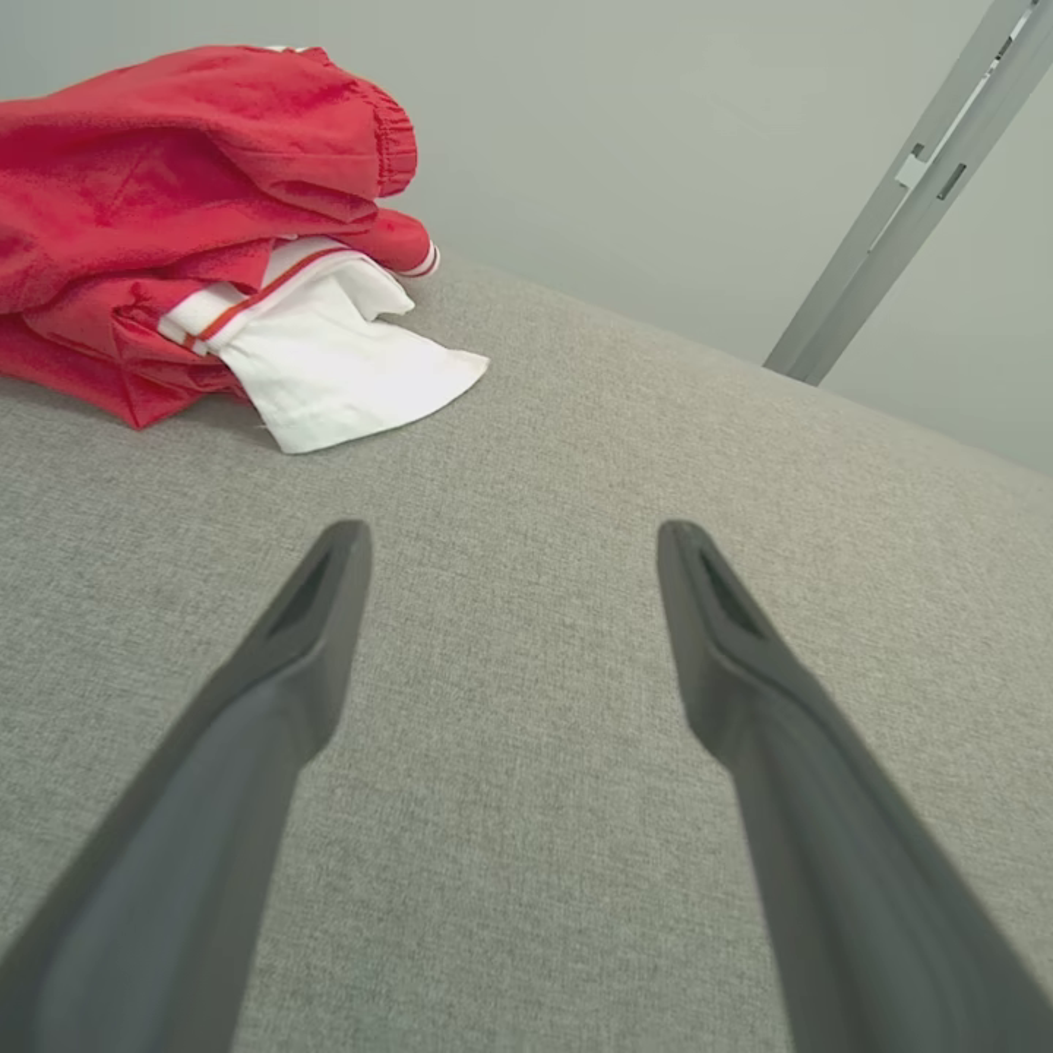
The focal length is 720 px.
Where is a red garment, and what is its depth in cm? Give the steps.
Position in the image: (104, 195)
Edges: (9, 103), (85, 399)
Size in pixels = sqrt((85 - 9)^2 + (399 - 103)^2) = 306 px
True size: about 9.7 cm
Distance = focal length * true size / size in pixels = 720 * 9.7 / 306 = 22.8 cm
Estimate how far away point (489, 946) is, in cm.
18.5
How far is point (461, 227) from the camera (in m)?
0.754
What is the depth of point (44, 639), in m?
0.201
